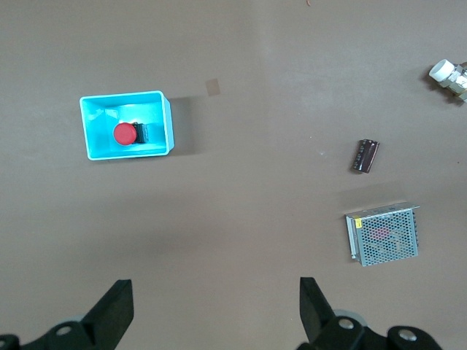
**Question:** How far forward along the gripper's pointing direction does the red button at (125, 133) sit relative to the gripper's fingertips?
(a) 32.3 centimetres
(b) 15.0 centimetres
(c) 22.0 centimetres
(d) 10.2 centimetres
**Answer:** (a) 32.3 centimetres

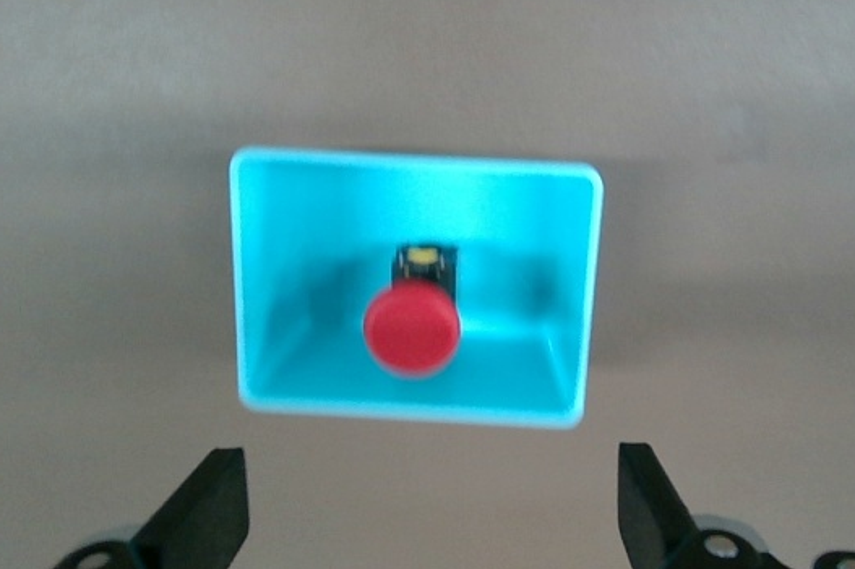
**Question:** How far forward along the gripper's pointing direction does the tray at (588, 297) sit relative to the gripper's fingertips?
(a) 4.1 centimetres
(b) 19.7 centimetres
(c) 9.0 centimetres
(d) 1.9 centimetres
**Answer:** (c) 9.0 centimetres

